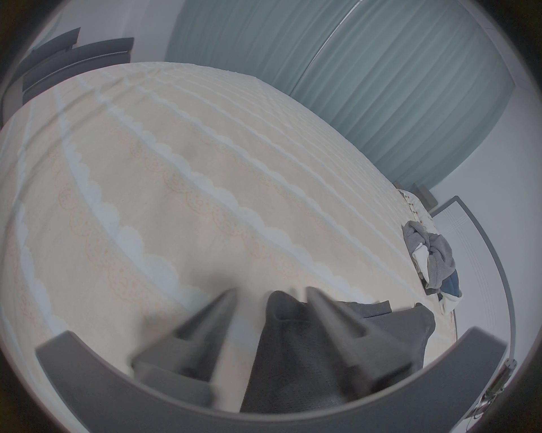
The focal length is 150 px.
[request] Find out if the point at (326, 198) is farther than 0.1 m from the camera
Reply YES or NO.
[reply] YES
[request] The point at (262, 269) — depth in m? Number only.
[reply] 0.107
[request] Could you figure out which of the point at (364, 132) and the point at (191, 276) is farther away?
[reply] point at (364, 132)
[request] How far are the point at (364, 132) and the point at (223, 190) from each other in m? Number only.
[reply] 1.440
[request] The point at (241, 218) — depth in m? Number only.
[reply] 0.122
[request] How much is the distance from the point at (262, 269) to the point at (368, 147) in m? Number only.
[reply] 1.501
